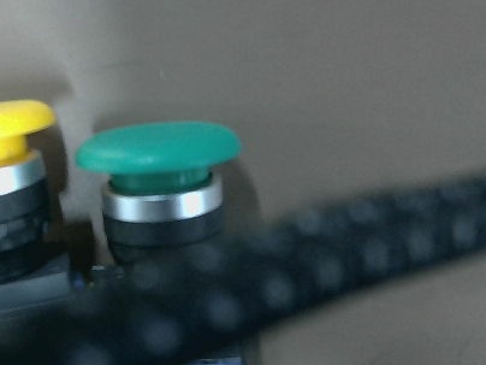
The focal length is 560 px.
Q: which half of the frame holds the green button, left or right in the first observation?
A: left
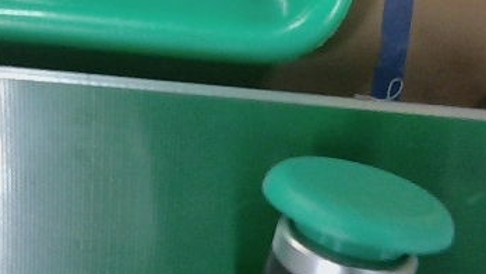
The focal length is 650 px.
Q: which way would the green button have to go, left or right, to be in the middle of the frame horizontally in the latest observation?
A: left
